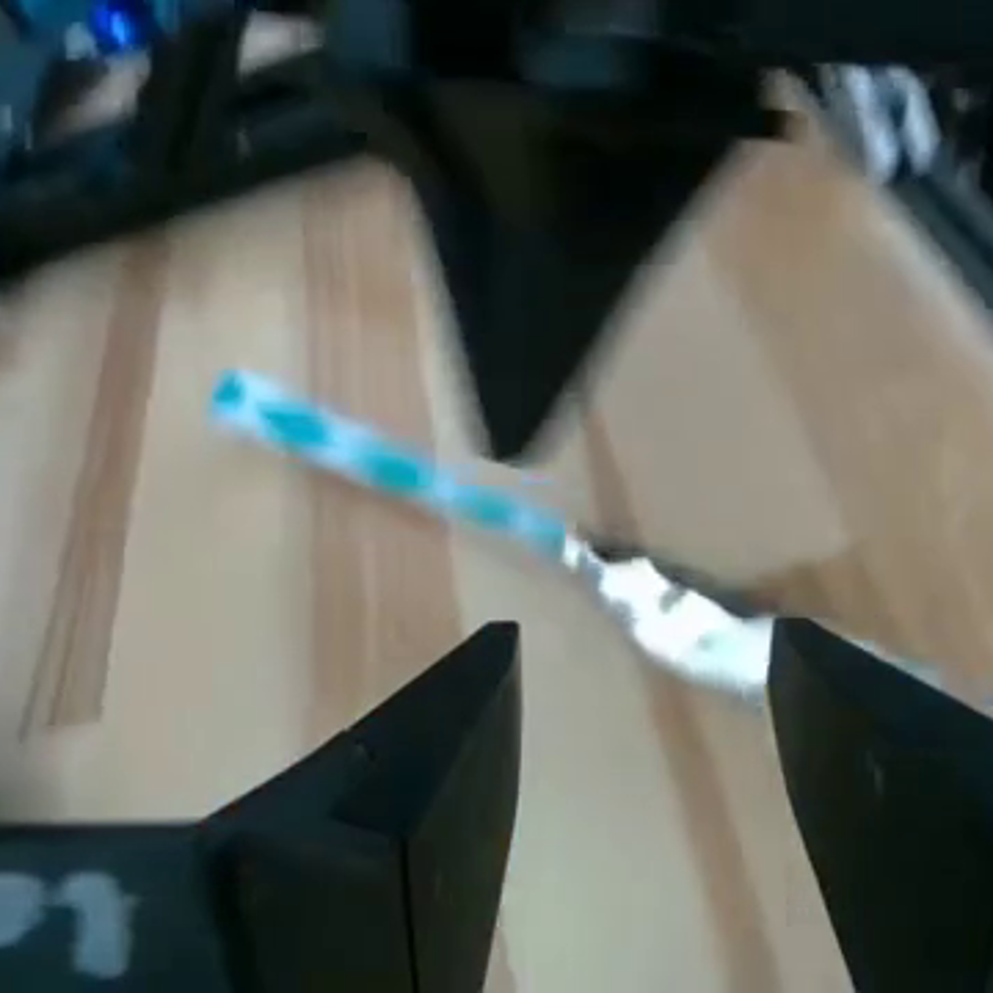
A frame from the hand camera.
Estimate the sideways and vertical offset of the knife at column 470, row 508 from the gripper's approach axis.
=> 3.7 cm left and 2.4 cm down
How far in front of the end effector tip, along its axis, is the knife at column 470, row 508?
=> 12.0 cm
